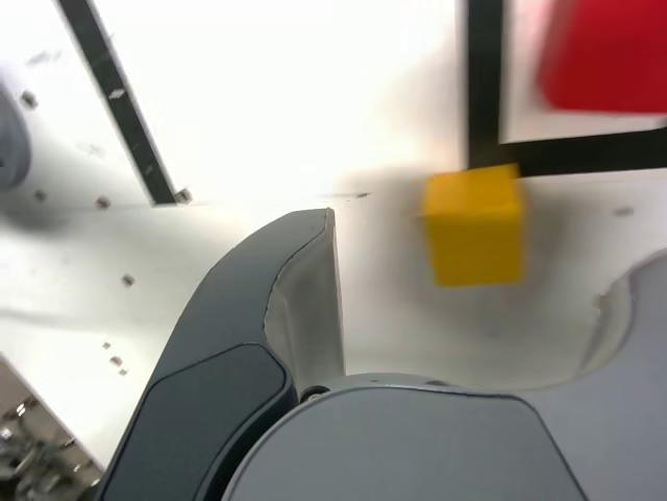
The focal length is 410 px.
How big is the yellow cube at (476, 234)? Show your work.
Physical span ≈ 5.5 cm
Edge pixels: (467, 170), (483, 283)
Span in the image = sqrt((483 - 467)^2 + (283 - 170)^2) = 114 px
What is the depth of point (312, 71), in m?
0.189
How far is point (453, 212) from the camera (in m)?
0.170
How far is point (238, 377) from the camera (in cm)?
6.9
